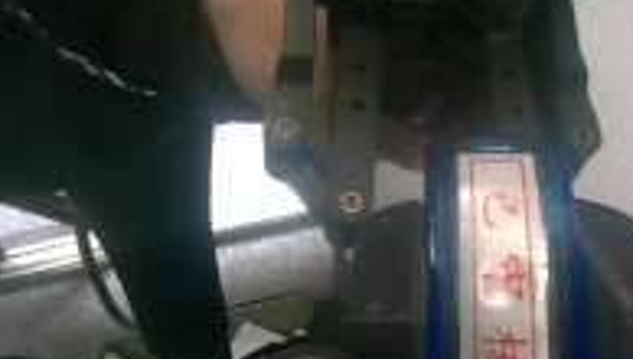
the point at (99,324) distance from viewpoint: 1425 millimeters
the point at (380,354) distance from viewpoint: 76 millimeters
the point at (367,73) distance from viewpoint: 172 millimeters
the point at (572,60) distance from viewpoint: 170 millimeters
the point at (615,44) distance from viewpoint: 427 millimeters
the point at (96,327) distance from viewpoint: 1423 millimeters
